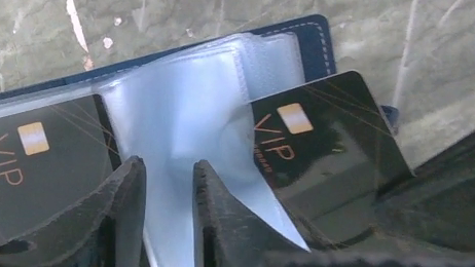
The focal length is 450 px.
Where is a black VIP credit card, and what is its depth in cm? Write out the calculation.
Location: (328, 157)
Edges: (259, 169), (386, 122)
Apparent size = √((386 - 259)² + (169 - 122)²) = 135 px
Physical size ≈ 4.6 cm
Distance from the camera = focal length × physical size / apparent size = 450 × 4.6 / 135 = 15.3 cm
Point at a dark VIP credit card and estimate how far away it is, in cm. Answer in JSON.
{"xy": [38, 154], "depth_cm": 16.0}
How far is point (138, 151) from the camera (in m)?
0.165
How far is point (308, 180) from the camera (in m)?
0.155
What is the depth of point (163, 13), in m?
0.165
